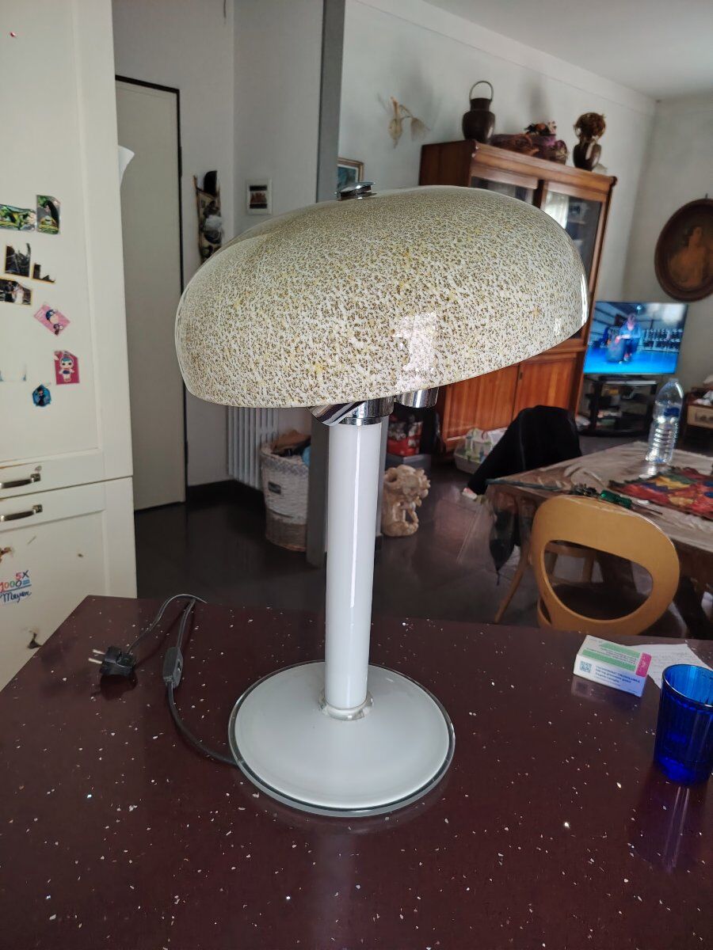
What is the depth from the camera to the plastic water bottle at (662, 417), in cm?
238.6
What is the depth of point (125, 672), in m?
0.751
